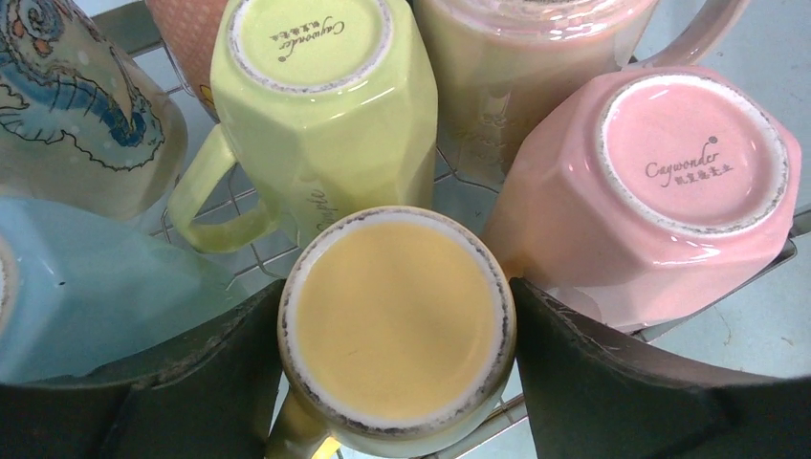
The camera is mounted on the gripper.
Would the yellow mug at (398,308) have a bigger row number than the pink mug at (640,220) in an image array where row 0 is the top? yes
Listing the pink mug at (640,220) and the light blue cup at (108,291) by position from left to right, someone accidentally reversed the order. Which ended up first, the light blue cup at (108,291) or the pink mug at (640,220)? the pink mug
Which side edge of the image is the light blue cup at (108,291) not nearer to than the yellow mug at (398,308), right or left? right
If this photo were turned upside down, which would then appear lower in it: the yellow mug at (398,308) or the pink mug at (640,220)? the pink mug
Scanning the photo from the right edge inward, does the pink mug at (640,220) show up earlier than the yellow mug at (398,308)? yes
